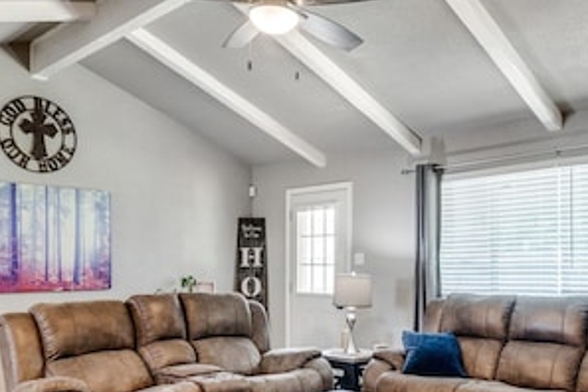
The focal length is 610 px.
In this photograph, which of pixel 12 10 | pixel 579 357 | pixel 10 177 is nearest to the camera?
pixel 579 357

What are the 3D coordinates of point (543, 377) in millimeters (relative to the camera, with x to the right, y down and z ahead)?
(1689, 1224, 3873)

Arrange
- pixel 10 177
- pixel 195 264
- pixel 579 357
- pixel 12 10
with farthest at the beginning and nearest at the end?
pixel 195 264
pixel 10 177
pixel 12 10
pixel 579 357

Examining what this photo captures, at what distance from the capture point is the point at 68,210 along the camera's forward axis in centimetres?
583

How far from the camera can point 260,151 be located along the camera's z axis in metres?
6.98

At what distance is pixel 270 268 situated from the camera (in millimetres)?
7105

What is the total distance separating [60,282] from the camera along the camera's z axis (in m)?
5.72

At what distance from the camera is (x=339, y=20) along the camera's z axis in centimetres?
441

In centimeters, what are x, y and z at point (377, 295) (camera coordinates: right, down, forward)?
(84, 101, 594)

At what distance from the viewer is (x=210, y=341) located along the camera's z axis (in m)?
4.61

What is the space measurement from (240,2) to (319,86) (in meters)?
2.32

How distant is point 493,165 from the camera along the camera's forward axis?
204 inches

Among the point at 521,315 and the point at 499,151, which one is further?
the point at 499,151

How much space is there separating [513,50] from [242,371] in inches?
118

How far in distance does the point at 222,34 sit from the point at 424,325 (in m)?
2.79

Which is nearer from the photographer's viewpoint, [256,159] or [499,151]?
[499,151]

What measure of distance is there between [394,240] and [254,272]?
192cm

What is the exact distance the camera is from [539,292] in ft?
15.7

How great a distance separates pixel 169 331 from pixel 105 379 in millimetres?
642

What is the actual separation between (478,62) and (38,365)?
3.58 m

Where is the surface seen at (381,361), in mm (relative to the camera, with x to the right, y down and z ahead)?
(656, 1239, 4390)

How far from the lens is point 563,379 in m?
3.79
